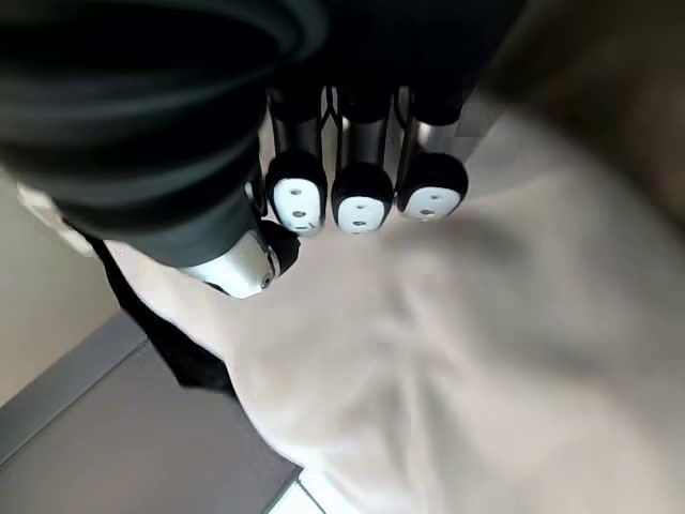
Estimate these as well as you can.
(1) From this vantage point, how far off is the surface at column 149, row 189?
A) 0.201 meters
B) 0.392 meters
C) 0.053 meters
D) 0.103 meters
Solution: C)
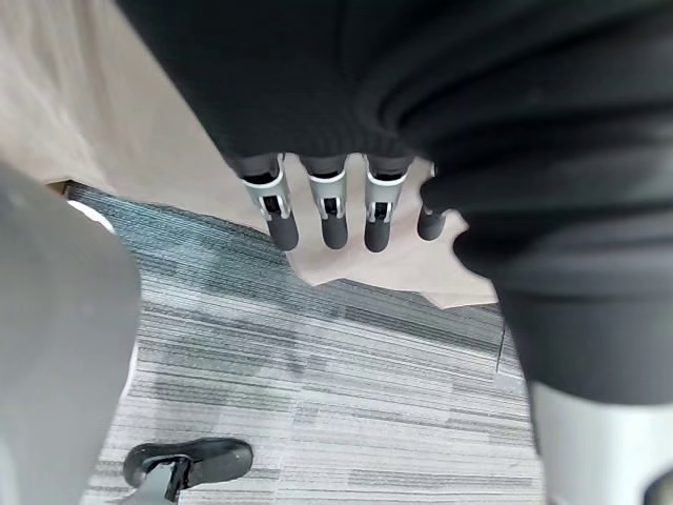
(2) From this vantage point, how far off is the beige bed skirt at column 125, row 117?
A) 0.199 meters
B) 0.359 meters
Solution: A)
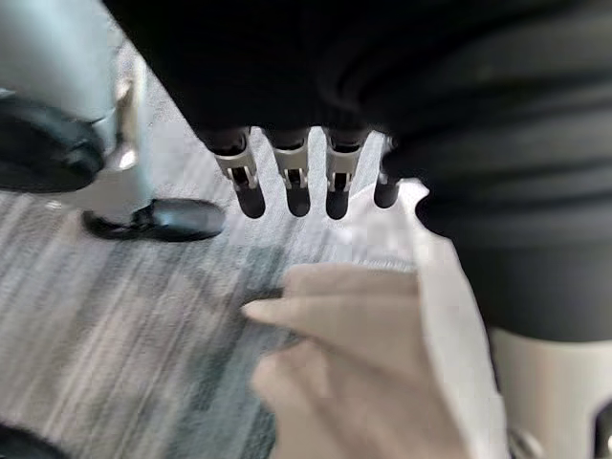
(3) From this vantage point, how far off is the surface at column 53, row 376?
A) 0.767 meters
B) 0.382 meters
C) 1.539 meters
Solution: B)
